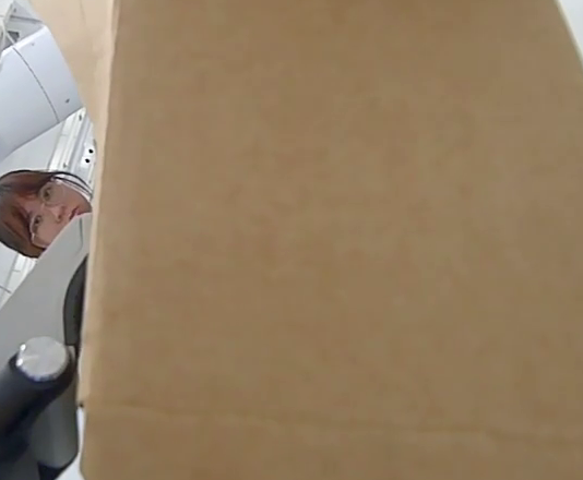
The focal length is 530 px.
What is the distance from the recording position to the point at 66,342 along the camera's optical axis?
0.079 meters

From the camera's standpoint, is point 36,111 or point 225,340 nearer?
point 225,340

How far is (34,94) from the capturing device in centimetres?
40.8

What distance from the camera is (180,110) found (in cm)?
7.0

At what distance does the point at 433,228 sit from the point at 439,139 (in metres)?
0.014

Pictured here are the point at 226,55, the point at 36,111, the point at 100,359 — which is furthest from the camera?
the point at 36,111

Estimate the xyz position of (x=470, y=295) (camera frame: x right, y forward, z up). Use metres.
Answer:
(0.021, 0.072, -0.006)

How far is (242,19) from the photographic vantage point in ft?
0.257

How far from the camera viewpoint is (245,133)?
0.234 ft

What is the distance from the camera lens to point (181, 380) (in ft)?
0.187

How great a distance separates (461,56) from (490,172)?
0.065 ft

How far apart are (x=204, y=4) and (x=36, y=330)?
6.0cm

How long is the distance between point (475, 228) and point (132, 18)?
0.056m

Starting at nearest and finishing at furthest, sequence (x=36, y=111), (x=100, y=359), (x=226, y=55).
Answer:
1. (x=100, y=359)
2. (x=226, y=55)
3. (x=36, y=111)

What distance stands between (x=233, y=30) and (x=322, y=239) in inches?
1.37

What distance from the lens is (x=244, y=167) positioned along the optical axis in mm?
69

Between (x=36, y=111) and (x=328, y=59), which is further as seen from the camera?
(x=36, y=111)

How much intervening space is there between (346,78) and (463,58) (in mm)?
19

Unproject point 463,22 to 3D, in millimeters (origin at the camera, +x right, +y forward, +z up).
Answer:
(26, 89, 34)

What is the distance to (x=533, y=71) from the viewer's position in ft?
0.290

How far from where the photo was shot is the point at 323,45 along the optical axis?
81 mm

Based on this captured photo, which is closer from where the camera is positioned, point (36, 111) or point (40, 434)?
point (40, 434)

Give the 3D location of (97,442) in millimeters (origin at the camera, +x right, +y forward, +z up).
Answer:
(-20, 52, -21)
